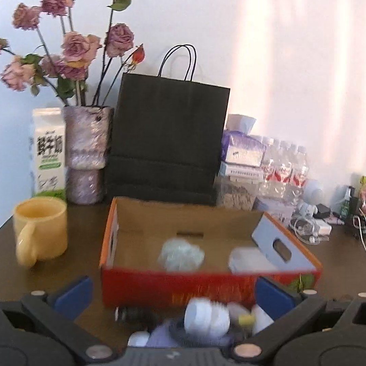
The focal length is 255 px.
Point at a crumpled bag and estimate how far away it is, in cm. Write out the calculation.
Location: (181, 255)
Opposite edges: (160, 250), (201, 264)
Size in the image = √((201 - 160)² + (264 - 250)²) = 43 px
Physical size ≈ 6.5 cm
Distance = focal length × physical size / size in the image = 255 × 6.5 / 43 = 38.5 cm
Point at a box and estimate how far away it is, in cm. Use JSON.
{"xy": [204, 288], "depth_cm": 31.6}
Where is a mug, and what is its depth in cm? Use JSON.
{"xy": [40, 232], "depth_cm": 35.8}
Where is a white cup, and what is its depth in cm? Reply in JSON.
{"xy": [207, 317], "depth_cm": 25.7}
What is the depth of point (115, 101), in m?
0.61
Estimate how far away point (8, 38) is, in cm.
49.0
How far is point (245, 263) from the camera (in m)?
0.40
